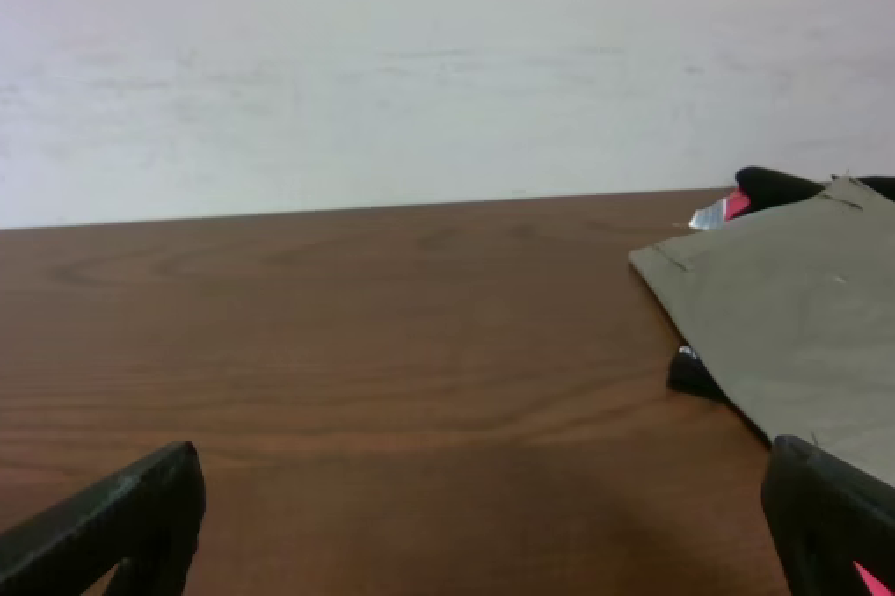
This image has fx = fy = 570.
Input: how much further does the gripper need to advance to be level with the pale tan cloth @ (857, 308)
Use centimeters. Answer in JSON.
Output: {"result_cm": 26.4}
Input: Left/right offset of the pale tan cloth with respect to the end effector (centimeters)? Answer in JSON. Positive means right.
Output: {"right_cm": 25.0}
